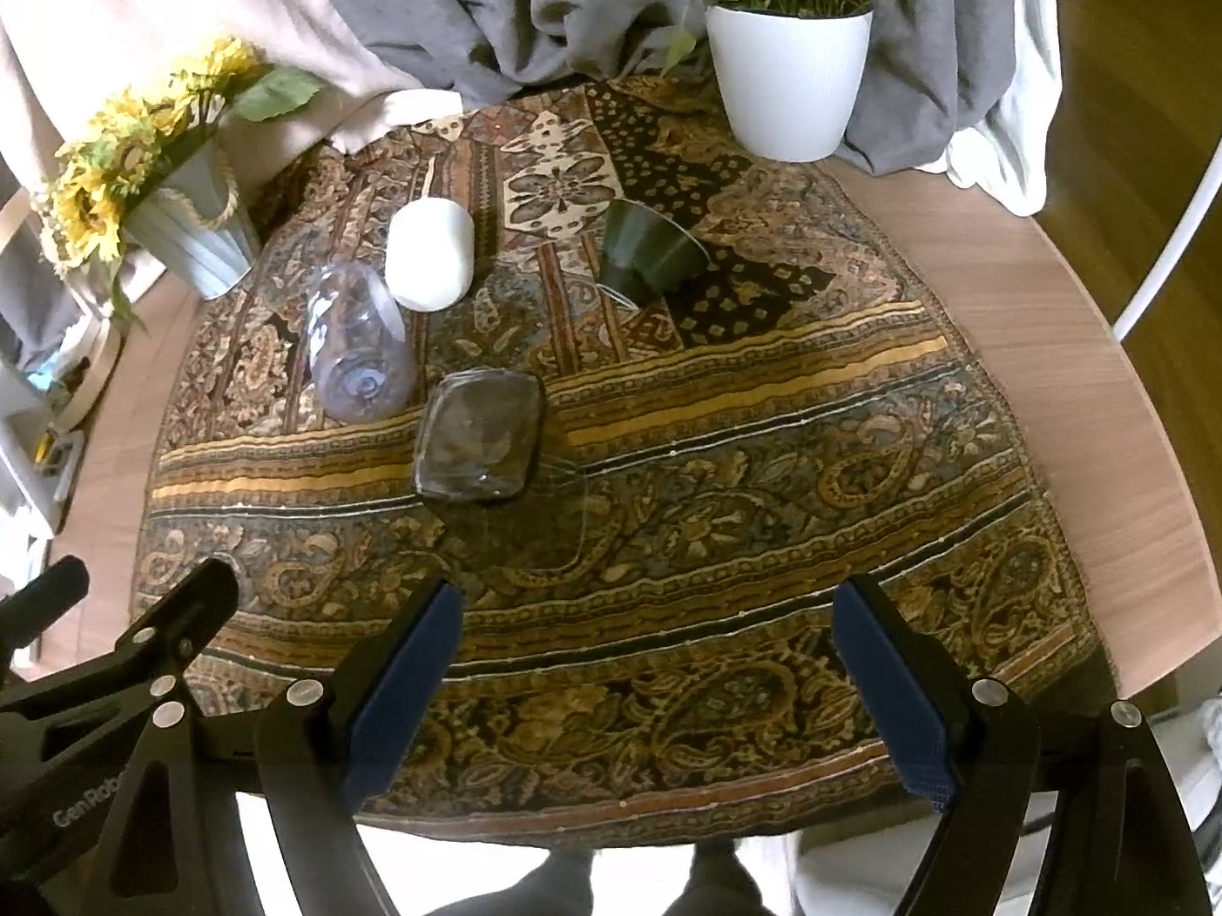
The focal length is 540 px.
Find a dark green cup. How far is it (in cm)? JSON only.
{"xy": [647, 246], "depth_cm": 31.4}
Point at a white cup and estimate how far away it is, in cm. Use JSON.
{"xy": [430, 252], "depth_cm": 33.4}
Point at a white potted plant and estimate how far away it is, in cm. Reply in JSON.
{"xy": [788, 77], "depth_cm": 34.7}
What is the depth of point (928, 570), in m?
0.244
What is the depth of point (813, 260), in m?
0.361
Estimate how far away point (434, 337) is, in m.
0.363
